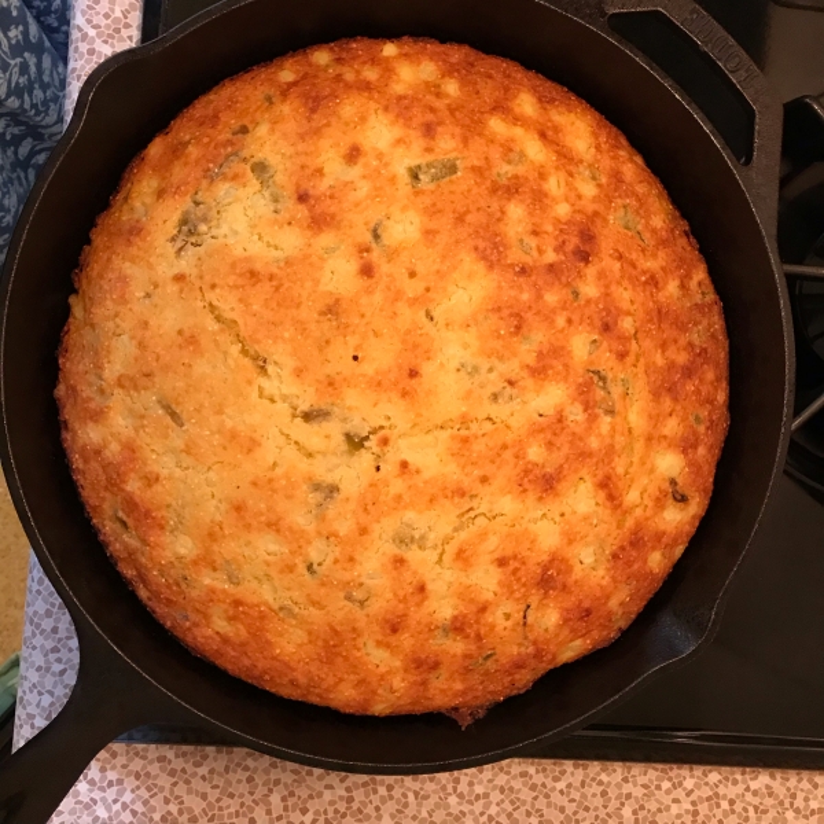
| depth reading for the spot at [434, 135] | 0.447 m |
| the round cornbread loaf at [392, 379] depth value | 0.434 m |
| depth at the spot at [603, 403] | 0.450 m |
